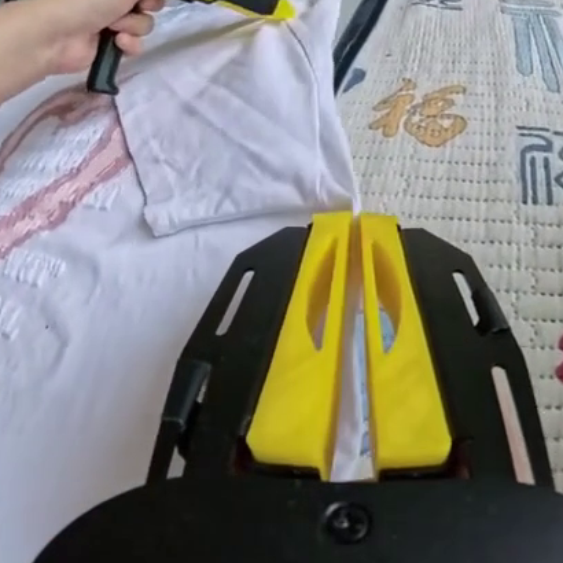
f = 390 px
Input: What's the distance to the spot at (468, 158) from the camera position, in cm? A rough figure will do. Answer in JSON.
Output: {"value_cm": 27}
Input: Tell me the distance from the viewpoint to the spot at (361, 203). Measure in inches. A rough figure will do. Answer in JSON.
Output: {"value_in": 11}
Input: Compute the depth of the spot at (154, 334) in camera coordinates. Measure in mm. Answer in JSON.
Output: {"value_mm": 261}
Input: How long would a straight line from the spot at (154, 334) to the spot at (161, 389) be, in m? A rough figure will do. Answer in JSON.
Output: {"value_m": 0.04}
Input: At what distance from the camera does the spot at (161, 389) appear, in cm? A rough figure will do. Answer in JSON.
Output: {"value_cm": 24}
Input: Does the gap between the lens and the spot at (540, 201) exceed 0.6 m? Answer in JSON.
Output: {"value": false}
